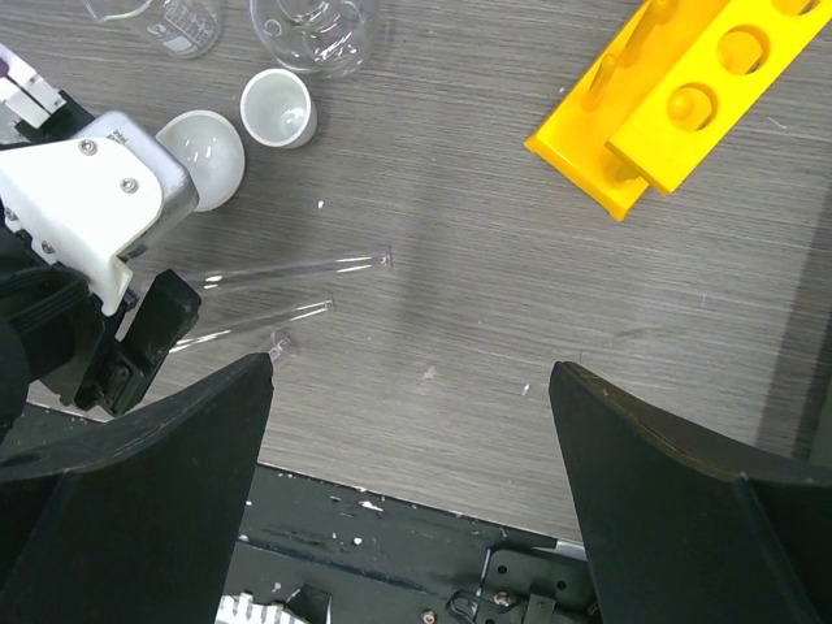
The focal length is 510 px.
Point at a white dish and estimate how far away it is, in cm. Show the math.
Location: (200, 137)
Edges: (185, 113), (230, 197)
Apparent size = √((230 - 185)² + (197 - 113)²) = 95 px
Physical size ≈ 6.2 cm
Distance = focal length × physical size / apparent size = 510 × 6.2 / 95 = 33.3 cm
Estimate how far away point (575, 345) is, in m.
0.33
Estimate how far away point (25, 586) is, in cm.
6.1
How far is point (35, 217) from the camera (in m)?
0.19
